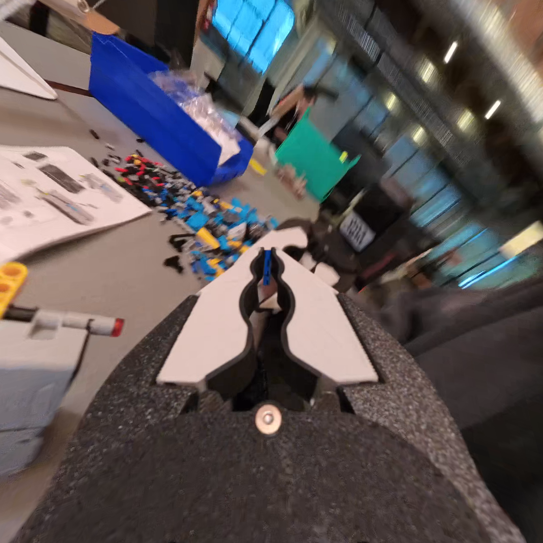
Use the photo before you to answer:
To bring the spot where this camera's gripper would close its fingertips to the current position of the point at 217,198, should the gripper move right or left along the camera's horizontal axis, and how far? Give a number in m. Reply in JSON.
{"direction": "left", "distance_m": 0.119}

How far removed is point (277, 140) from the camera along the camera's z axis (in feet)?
7.430

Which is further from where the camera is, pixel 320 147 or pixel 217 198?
pixel 320 147

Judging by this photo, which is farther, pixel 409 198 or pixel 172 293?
pixel 172 293

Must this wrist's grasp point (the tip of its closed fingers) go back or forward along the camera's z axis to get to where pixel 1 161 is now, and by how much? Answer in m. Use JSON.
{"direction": "forward", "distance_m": 0.070}

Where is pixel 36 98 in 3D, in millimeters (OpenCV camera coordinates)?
(-339, -249, 328)

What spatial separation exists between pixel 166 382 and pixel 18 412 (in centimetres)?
6.8

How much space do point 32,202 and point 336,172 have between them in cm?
135.7

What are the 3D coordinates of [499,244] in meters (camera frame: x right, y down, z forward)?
(4.514, -0.539, 4.503)

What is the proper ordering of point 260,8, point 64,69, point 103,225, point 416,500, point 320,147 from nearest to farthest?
point 416,500 → point 103,225 → point 64,69 → point 320,147 → point 260,8

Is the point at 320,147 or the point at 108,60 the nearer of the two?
the point at 108,60

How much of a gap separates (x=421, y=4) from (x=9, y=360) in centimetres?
425.3

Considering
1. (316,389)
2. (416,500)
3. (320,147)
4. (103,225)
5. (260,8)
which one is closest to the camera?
(416,500)

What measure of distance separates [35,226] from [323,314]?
25.9 cm

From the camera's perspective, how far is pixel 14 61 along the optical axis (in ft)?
1.129

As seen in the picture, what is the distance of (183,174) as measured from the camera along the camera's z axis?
46.8 centimetres

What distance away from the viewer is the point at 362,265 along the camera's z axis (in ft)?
3.997

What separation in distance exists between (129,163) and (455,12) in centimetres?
384.2

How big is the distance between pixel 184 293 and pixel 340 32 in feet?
21.265

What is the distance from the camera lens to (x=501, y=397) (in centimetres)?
20.6

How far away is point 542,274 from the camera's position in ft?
0.910

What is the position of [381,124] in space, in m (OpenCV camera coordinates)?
(2.415, -3.226, 4.983)

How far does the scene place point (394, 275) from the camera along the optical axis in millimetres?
3329

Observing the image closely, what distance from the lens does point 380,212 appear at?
227 mm

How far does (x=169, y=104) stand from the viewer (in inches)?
15.93

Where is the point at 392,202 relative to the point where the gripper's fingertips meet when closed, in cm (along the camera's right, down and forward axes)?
(11.4, -5.1, 6.2)

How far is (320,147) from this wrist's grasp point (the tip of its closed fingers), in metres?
1.339
